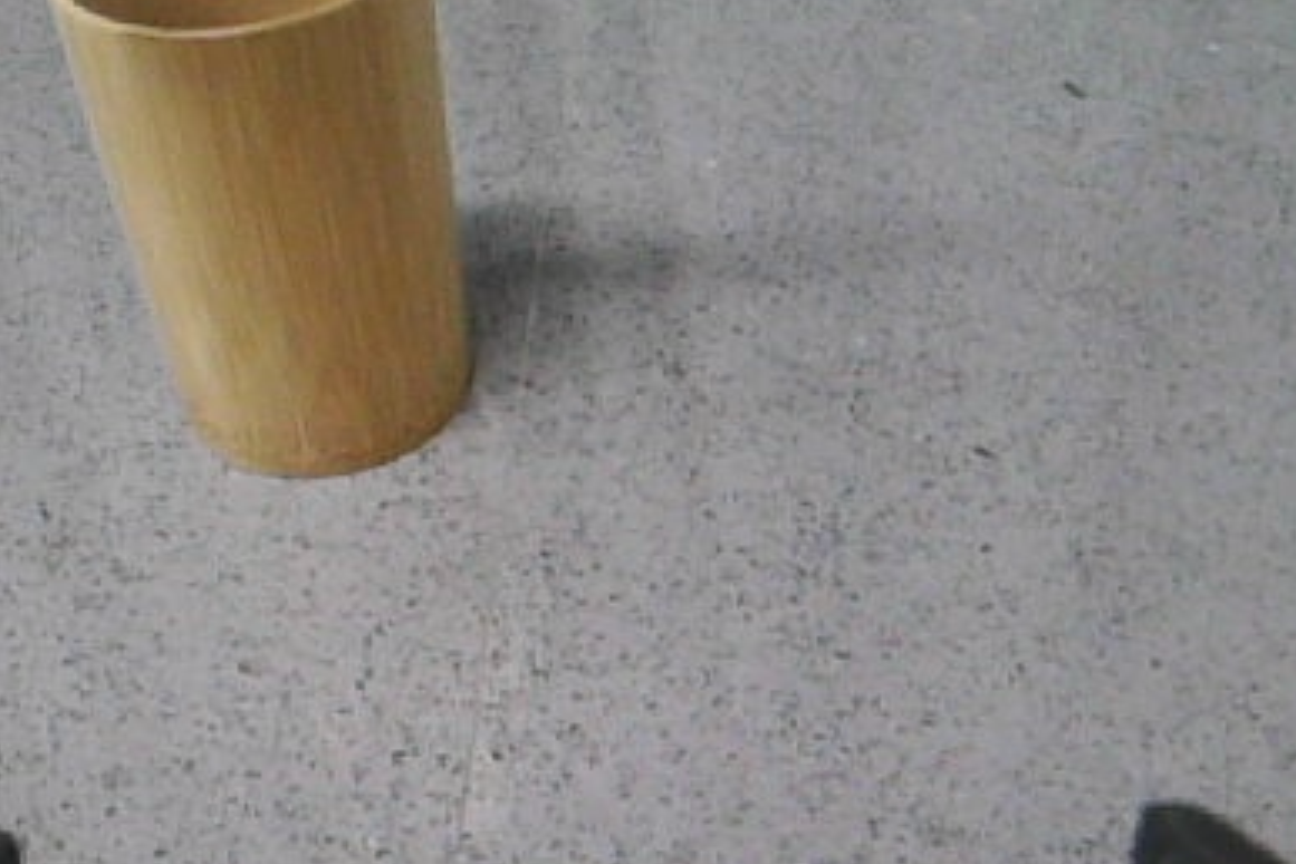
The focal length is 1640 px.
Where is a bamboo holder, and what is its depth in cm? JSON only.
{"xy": [266, 112], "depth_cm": 34.6}
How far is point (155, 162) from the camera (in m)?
0.360
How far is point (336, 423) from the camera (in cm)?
41.3
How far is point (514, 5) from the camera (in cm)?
59.3
